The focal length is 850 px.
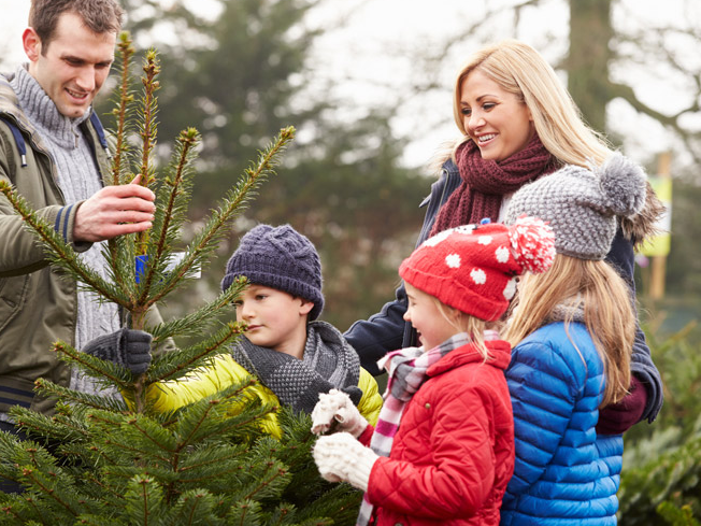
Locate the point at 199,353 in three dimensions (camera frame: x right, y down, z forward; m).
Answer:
(-0.37, 0.22, 2.07)

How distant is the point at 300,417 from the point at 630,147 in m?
12.0

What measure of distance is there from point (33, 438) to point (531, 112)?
1.88 m

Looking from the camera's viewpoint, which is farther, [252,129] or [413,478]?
[252,129]

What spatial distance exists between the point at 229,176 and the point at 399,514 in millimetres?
10825

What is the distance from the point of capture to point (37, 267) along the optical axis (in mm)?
2305

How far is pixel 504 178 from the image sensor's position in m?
2.84

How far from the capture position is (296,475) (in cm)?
225

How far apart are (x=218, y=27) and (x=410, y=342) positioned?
37.8ft

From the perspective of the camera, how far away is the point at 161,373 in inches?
82.3

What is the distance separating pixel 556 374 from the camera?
2291 mm

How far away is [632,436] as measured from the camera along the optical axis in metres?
6.82

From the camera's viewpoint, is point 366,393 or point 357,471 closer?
point 357,471

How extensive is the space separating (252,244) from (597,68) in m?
9.67

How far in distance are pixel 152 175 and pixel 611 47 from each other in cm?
1090

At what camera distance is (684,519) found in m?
3.93

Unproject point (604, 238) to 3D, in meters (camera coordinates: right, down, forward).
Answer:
(0.77, -0.07, 2.56)

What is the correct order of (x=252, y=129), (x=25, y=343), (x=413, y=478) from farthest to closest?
(x=252, y=129)
(x=25, y=343)
(x=413, y=478)

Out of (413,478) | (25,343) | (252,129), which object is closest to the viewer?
(413,478)

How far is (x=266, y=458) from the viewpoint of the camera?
2003 millimetres

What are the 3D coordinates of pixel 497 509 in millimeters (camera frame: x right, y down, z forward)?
(375, 629, 2167)

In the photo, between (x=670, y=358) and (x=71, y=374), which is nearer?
(x=71, y=374)

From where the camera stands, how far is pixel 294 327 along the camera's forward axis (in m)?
2.89
